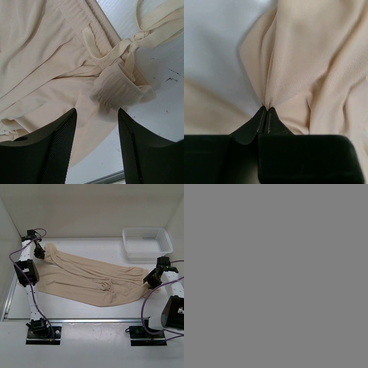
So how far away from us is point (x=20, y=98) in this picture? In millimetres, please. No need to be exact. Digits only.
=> 292
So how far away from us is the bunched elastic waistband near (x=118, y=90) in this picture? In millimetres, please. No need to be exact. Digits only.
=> 149
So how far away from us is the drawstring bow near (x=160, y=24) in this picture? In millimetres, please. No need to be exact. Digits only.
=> 165
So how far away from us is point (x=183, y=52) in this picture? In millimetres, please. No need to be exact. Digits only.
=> 173
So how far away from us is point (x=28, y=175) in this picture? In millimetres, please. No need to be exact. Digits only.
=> 61
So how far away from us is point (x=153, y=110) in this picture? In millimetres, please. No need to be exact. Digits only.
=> 227
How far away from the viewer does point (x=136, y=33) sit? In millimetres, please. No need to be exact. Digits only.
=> 177
